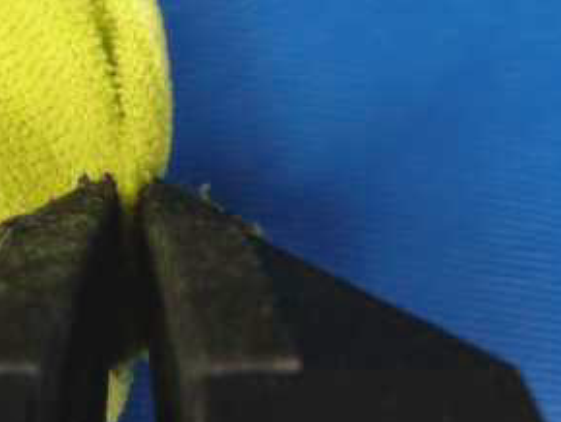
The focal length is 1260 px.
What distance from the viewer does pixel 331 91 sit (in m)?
0.20

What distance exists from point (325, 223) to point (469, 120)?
29mm

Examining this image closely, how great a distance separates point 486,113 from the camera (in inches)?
7.99

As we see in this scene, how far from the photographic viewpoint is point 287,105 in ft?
0.65

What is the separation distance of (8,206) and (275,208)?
1.67 inches

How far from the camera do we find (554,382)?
0.20 m

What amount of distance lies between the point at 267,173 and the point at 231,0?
29mm

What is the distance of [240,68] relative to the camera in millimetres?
199

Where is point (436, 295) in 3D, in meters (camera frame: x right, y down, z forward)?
(0.024, 0.013, 0.196)

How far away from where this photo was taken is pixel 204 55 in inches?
7.78

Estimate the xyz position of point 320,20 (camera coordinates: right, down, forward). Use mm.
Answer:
(6, -31, 203)

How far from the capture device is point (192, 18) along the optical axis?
198mm

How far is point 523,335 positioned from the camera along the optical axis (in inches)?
7.71

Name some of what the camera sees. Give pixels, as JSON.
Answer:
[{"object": "towel", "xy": [140, 124]}]
